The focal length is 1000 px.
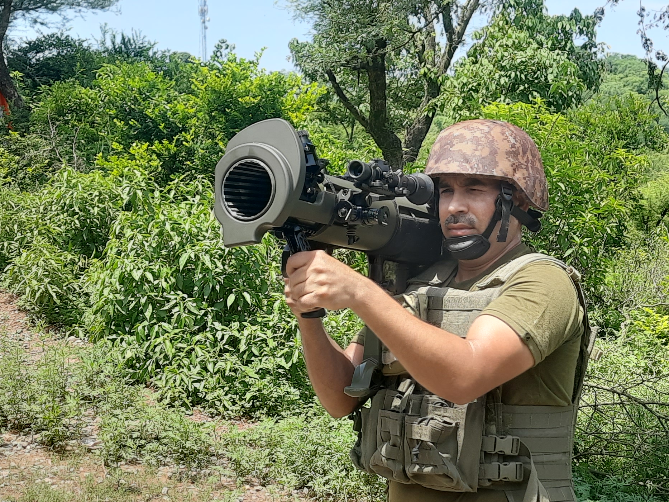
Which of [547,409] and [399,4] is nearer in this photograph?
[547,409]

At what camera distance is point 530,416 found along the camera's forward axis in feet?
7.07

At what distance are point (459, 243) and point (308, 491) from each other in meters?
4.19

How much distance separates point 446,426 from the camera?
2.10 metres

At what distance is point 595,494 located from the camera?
20.6 feet

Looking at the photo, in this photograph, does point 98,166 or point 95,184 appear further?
point 98,166

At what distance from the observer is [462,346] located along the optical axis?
1923 millimetres

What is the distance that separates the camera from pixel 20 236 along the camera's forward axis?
1072 cm

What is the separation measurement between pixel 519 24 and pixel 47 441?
10.9 meters

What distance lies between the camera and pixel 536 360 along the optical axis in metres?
2.00

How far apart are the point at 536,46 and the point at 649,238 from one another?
4105 millimetres

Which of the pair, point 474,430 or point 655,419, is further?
point 655,419

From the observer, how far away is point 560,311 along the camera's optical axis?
2033 mm

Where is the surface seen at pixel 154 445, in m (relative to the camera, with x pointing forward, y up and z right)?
(6.42, -1.24, -1.15)

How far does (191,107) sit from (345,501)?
20.8 ft

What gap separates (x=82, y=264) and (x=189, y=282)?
6.55ft

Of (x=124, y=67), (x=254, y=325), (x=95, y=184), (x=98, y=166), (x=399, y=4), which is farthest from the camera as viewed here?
(x=124, y=67)

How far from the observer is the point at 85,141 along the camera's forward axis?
45.1 feet

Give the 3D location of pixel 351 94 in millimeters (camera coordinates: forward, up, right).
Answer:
(19431, 3000, 338)

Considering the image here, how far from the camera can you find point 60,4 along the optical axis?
64.2 feet

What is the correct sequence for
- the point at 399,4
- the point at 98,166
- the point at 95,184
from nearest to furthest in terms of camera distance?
the point at 399,4 < the point at 95,184 < the point at 98,166

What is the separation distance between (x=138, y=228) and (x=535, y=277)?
6675mm

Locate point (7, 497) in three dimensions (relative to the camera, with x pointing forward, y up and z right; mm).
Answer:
(5570, -1365, -1802)
